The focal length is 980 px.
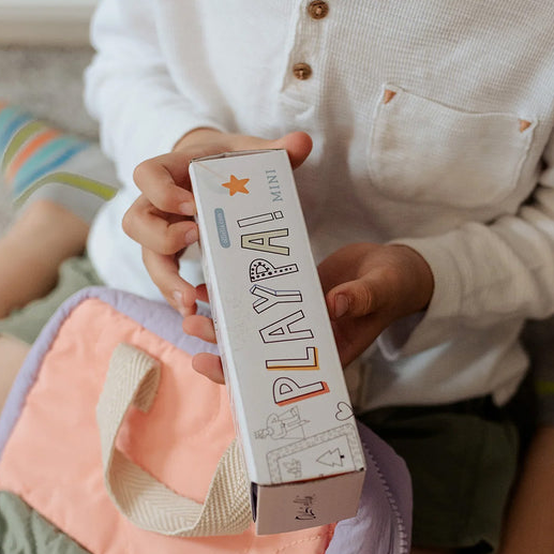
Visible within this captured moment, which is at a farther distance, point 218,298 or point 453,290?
point 453,290

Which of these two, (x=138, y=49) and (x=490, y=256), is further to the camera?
(x=138, y=49)

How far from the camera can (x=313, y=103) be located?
61 cm

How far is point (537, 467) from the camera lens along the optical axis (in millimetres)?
789

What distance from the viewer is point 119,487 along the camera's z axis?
0.62 metres

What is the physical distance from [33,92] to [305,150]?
2.12 feet

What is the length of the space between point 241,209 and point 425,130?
0.17 m

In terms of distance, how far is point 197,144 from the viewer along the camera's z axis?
2.07 feet

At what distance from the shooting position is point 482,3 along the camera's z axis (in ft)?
1.81

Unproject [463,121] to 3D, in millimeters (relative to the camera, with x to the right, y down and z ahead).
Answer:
(115, -96, 601)

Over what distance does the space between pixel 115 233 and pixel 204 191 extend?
0.87ft

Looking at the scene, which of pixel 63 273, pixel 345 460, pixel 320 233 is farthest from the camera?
pixel 63 273

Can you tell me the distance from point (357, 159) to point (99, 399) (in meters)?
0.24

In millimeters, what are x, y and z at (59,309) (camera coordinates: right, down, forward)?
(-159, 24, 717)

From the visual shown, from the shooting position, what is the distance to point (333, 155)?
2.13ft

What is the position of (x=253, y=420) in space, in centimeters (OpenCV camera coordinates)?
(-1, 6, 44)

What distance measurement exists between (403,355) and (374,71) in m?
0.20

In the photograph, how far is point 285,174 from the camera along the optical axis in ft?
1.71

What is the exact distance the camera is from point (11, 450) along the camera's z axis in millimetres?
689

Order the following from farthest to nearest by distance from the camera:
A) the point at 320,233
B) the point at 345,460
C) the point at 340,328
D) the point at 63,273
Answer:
the point at 63,273, the point at 320,233, the point at 340,328, the point at 345,460

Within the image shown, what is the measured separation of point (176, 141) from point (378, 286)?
0.19 meters

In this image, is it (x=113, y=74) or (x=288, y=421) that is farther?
(x=113, y=74)

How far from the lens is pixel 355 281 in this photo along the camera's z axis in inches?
21.4
